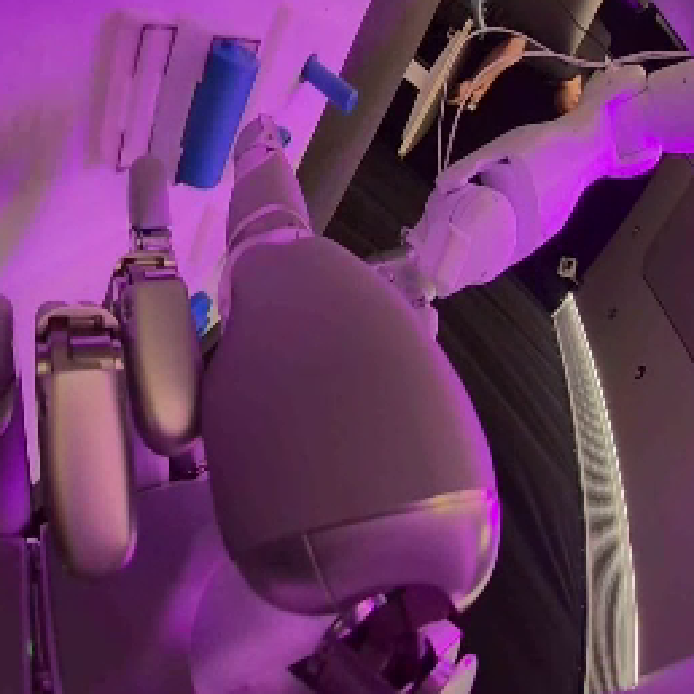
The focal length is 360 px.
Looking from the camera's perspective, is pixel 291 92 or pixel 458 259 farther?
pixel 458 259

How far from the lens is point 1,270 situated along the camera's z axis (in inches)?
3.93

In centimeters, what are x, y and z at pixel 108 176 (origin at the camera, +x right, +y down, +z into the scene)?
(-10.4, -6.0, 13.1)

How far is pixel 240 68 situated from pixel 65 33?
0.07 metres

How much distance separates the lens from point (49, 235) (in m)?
0.12

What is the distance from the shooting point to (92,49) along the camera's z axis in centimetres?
8.5

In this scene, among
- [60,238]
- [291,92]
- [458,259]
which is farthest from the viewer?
[458,259]

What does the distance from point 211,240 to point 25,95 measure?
0.666ft

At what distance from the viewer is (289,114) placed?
0.852 ft

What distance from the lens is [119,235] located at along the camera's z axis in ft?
0.54

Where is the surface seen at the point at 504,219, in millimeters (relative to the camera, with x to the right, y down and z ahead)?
(166, -96, 362)

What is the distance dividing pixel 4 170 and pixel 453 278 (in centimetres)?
37.2

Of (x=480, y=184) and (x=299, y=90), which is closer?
(x=299, y=90)

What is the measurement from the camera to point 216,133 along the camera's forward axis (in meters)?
0.15

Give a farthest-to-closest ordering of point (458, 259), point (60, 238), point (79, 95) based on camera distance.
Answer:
point (458, 259), point (60, 238), point (79, 95)

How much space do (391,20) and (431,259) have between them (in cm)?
23.7

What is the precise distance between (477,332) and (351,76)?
1.70 meters

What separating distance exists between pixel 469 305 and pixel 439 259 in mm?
1740

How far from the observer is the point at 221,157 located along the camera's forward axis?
15.9 cm

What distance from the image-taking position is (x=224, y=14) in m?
0.14

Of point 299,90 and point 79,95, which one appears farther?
point 299,90

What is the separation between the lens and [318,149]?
1.371ft

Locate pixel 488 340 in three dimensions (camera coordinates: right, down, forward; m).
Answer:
(0.744, -0.009, 1.920)
